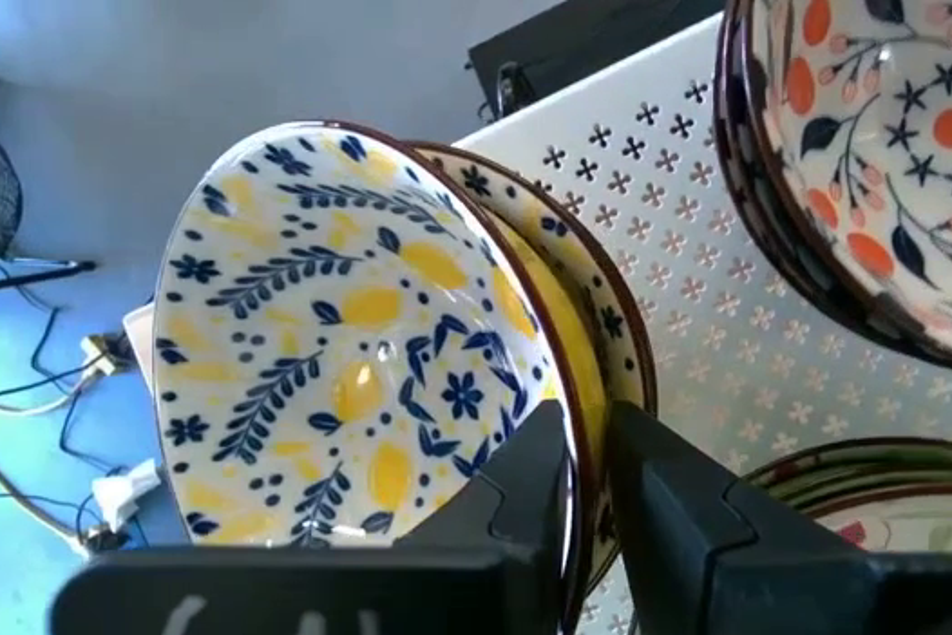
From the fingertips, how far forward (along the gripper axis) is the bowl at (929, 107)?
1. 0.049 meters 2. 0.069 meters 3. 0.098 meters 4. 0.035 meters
1
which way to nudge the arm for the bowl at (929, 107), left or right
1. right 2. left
1
